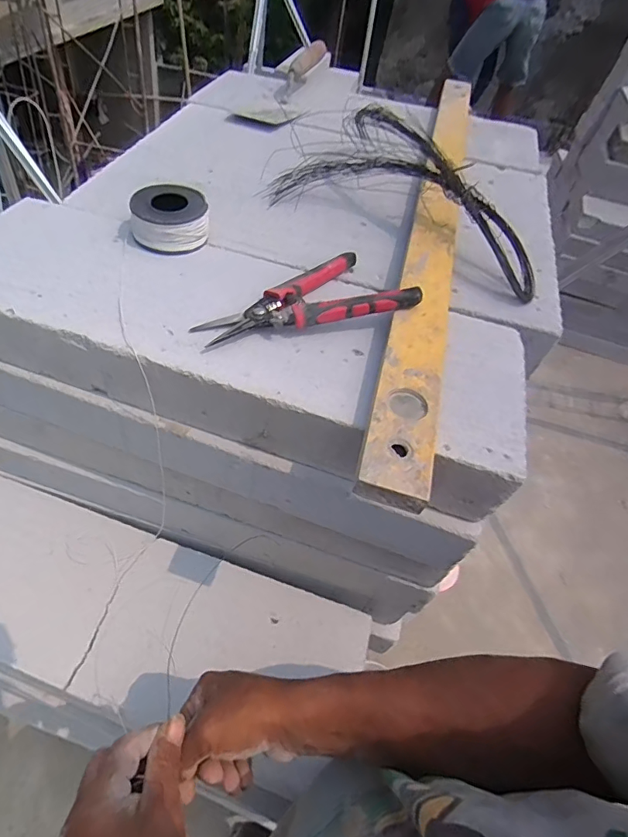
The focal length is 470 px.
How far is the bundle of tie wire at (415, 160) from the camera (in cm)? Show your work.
Edges: (271, 182), (535, 286)
True span ≈ 34.1 cm
Apparent span = sqrt((535 - 271)^2 + (286 - 182)^2) = 284 px
Distance = focal length * true span / apparent span = 470 * 34.1 / 284 = 56.4 cm
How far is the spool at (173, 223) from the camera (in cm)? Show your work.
Edges: (129, 219), (208, 219)
True span ≈ 8.9 cm
Apparent span = 208 - 129 = 79 px
Distance = focal length * true span / apparent span = 470 * 8.9 / 79 = 52.9 cm
